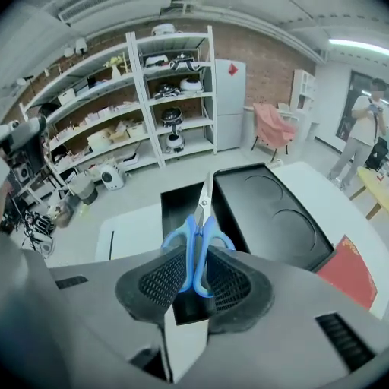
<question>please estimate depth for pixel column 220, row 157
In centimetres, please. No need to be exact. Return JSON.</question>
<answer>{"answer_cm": 203}</answer>
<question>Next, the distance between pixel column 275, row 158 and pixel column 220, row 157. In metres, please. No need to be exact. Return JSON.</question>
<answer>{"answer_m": 1.07}</answer>
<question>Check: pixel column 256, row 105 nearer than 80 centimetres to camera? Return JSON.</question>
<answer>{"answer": false}</answer>
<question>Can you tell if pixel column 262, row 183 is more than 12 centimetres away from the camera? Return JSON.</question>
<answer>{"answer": true}</answer>
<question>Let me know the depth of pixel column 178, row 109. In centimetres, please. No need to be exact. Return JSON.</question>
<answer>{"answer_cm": 159}</answer>
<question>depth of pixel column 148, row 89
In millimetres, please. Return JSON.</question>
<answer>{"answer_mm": 1352}</answer>
